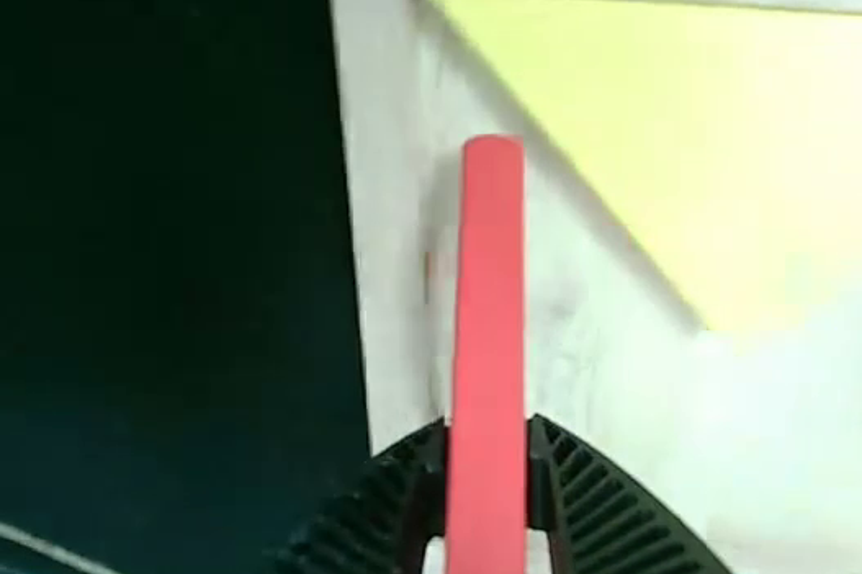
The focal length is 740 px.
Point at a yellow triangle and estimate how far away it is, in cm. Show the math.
Location: (764, 144)
Opposite edges: (720, 327), (742, 9)
Apparent span = √((742 − 720)² + (327 − 9)²) = 319 px
True span ≈ 5.1 cm
Distance from the camera = focal length × true span ÷ apparent span = 740 × 5.1 ÷ 319 = 11.8 cm
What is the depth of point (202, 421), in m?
0.148
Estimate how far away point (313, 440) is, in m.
0.149
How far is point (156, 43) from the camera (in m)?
0.113
